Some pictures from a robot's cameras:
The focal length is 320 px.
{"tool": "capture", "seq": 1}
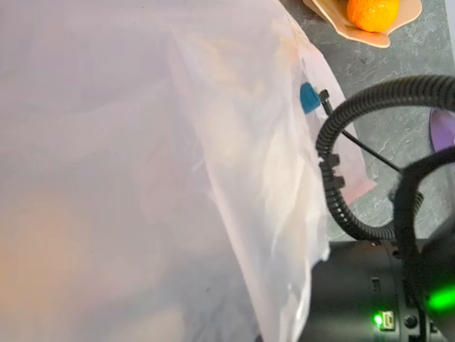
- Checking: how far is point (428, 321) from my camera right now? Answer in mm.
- Maybe 114 millimeters.
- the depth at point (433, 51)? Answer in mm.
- Close to 539 millimeters.
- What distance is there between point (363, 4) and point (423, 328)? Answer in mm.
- About 331 millimeters apart.
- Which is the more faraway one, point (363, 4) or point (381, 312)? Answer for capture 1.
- It's point (363, 4).
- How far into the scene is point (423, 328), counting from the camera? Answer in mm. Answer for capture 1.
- I'd estimate 117 millimeters.
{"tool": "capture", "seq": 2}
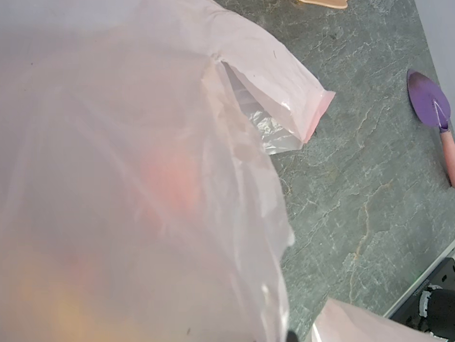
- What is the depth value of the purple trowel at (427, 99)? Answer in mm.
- Approximately 508 millimeters.
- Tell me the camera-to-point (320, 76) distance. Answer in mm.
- Estimated at 417 millimeters.
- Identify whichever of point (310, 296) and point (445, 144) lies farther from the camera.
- Point (445, 144) is the farther one.
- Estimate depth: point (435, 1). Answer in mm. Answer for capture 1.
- Maybe 552 millimeters.
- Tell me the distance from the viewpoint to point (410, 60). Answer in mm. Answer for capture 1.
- 501 millimeters from the camera.
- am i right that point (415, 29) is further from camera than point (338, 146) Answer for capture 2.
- yes
